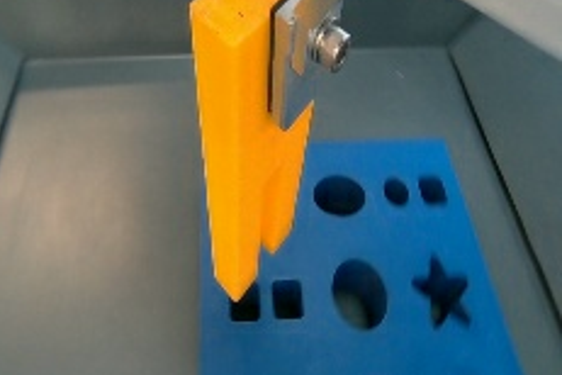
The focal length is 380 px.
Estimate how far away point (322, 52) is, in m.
0.115
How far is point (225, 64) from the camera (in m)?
0.117
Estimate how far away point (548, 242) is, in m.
0.349
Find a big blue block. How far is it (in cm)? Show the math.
Position in the image: (375, 337)
Edges: (203, 305), (497, 305)
Apparent span = 497 - 203 = 294 px
True span ≈ 22.6 cm
Distance = focal length × true span / apparent span = 380 × 22.6 / 294 = 29.2 cm
